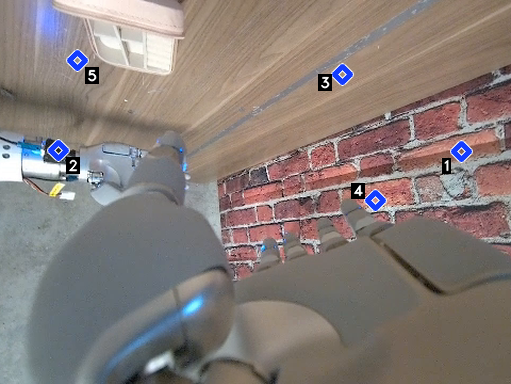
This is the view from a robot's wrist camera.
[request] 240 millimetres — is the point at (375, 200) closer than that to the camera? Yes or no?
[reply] no
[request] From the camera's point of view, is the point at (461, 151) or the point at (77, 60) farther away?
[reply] the point at (461, 151)
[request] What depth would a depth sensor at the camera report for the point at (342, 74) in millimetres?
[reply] 431 millimetres
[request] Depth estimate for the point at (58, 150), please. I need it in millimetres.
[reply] 447 millimetres
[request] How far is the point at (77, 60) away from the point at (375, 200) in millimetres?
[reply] 641 millimetres
